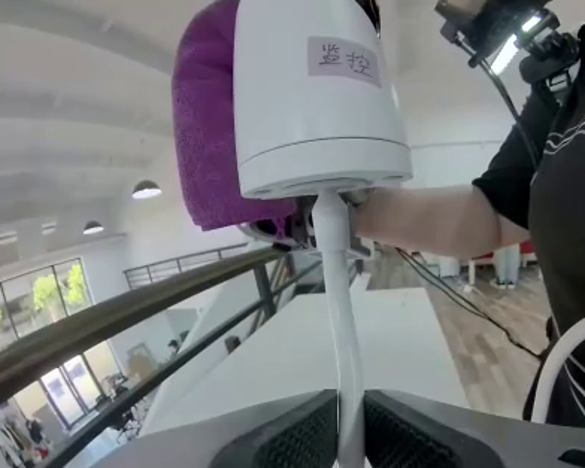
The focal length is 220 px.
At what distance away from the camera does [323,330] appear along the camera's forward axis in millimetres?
750

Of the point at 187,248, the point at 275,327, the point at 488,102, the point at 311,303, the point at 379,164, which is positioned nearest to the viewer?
the point at 379,164

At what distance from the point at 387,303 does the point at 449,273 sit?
119.45 inches

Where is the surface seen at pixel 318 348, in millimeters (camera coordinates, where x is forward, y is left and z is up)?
(635, -70, -350)

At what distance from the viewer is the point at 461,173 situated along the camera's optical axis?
312.1 cm

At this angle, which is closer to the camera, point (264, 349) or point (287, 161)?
point (287, 161)

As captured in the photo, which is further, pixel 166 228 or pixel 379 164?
pixel 166 228

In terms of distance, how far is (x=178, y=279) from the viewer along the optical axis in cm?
73.1

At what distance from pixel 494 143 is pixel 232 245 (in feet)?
18.542

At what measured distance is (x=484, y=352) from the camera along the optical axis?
123.5cm

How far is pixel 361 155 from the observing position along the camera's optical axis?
3.26 inches

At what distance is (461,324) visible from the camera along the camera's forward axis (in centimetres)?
173.6

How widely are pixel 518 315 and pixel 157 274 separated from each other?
27.160 feet

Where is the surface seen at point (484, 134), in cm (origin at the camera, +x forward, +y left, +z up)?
(287.9, -303.8, 185.3)

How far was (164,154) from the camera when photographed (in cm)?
558.0

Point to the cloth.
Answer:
[208,125]

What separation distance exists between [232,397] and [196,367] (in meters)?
2.205

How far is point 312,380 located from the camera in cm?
48.4
